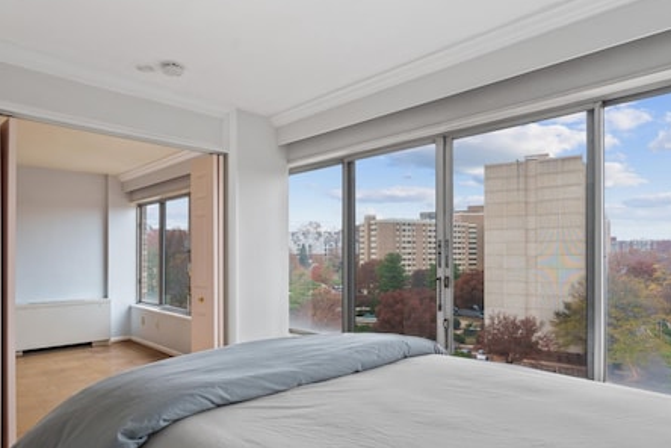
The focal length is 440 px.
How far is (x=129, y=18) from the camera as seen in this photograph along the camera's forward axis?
2388 millimetres

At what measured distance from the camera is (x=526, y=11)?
7.90ft

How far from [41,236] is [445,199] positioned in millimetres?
5483

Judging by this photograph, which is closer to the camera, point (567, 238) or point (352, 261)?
point (567, 238)

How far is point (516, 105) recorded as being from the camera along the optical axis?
2.74m

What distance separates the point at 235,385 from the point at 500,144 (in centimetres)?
233

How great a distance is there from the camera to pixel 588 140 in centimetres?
263

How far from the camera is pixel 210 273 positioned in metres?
3.74

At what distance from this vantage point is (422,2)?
2.32 metres

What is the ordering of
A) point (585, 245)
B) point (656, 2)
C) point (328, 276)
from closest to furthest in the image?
point (656, 2), point (585, 245), point (328, 276)

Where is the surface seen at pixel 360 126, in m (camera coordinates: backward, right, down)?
(-3.59, 0.19, -0.75)

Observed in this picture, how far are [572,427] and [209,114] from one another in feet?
10.8

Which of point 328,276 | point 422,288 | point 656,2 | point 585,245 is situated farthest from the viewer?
point 328,276

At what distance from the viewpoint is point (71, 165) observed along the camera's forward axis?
19.1ft

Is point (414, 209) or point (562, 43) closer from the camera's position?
point (562, 43)

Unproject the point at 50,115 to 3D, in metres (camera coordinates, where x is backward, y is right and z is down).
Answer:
(-2.77, -1.79, -0.67)

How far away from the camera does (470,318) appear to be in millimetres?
3007

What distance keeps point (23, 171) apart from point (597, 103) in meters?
6.44

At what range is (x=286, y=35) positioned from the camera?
2.62 meters

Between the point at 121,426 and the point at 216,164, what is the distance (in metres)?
2.83

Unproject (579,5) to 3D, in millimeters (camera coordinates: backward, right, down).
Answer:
(-2320, 1172, -1042)

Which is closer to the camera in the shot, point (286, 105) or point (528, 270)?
point (528, 270)

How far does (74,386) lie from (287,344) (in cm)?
315
